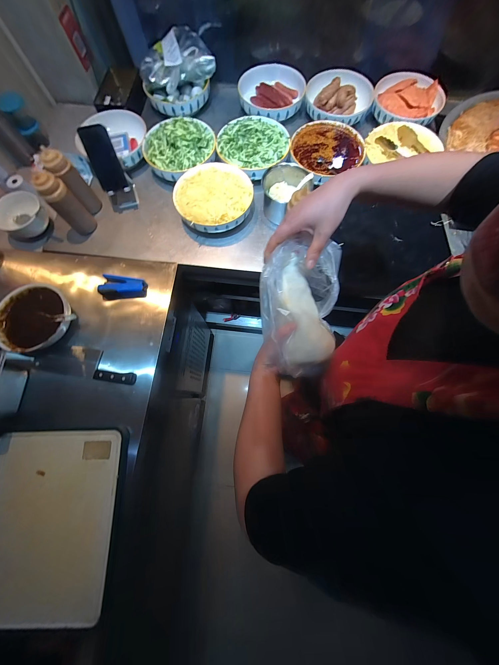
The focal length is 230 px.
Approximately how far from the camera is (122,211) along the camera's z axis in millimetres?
748

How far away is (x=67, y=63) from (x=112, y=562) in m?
1.64

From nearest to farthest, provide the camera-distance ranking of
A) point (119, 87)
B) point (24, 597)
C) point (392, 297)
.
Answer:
point (392, 297) → point (24, 597) → point (119, 87)

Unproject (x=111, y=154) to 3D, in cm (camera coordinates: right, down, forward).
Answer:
(-38.5, -49.9, 64.2)

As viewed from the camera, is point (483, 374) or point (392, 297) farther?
point (392, 297)

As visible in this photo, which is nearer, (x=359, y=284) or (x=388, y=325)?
(x=388, y=325)

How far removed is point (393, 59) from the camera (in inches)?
35.40

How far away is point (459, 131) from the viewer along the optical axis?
2.425 feet

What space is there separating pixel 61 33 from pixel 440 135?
1.25m

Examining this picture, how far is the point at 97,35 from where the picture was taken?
0.81 metres

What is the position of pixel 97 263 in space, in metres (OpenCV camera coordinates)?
(-0.464, -0.211, 0.700)

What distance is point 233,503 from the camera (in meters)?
1.01

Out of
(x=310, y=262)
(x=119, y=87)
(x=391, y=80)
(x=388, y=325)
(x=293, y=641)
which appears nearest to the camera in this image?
(x=388, y=325)

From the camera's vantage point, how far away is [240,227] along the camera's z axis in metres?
0.69

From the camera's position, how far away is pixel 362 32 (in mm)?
957

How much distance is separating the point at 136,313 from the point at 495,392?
69.1cm

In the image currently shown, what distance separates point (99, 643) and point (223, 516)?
0.48 meters

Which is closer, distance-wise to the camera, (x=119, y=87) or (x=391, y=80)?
(x=391, y=80)

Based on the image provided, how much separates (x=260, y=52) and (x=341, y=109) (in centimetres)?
51.9

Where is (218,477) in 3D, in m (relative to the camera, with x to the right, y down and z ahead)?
(-0.149, 0.687, 1.084)

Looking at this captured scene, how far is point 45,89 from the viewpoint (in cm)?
85.1

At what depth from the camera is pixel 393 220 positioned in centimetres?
66.1

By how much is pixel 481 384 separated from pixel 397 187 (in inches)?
12.71
